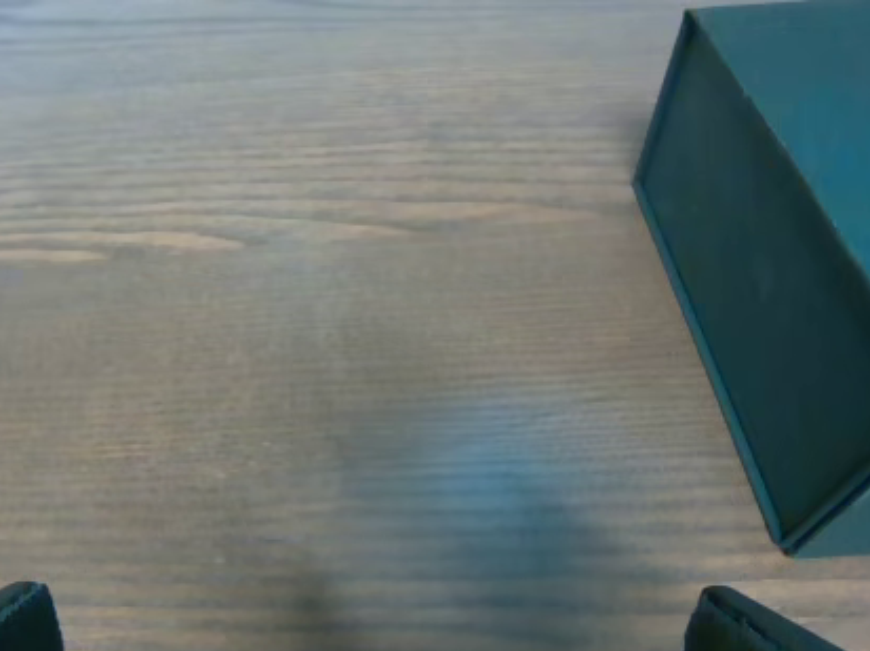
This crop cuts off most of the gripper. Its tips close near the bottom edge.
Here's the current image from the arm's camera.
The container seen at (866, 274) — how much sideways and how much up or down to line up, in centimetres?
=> Right by 12.4 cm, up by 2.2 cm.
